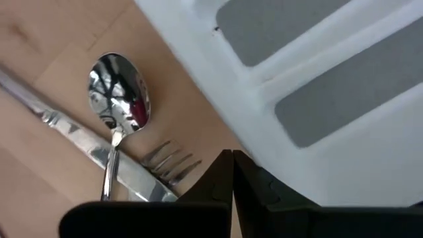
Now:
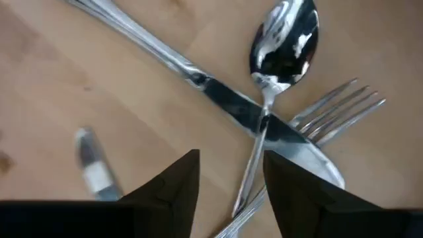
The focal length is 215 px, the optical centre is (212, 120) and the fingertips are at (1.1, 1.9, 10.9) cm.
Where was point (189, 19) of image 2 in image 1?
[34, 52]
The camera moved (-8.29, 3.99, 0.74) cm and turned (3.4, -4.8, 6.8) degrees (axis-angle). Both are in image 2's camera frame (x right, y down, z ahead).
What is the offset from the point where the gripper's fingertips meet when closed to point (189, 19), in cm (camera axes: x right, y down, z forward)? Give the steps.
Same point in image 1: (34, 52)
Lens distortion: small
With the camera's turn undone = (34, 52) rotated by (-3.4, 4.8, -6.8) degrees = (59, 88)
Shift in x = 59 - 189 = -130 px
Pixels from centre = 59 - 212 = -153 px
Depth = (focal length × move right - pixels from centre × move ahead) / shift = (215 × (-8.29) - (-153) × 0.74) / (-130) = (-1782.35 - (-113.22)) / (-130) = -1669.13 / (-130) = 12.8 cm
Right of the camera = (x - centre x) × depth / focal length = (189 - 212) × 12.8 / 215 = -1.4 cm
Down from the camera = (y - centre y) × depth / focal length = (19 - 120) × 12.8 / 215 = -6.0 cm
From the fingertips = (right, down, depth) - fingertips = (-1.4, -6.0, 12.8) - (1.1, 1.9, 10.9) = (-2.5, -7.9, 1.9) cm
Would the fingertips close on that exact spot? no
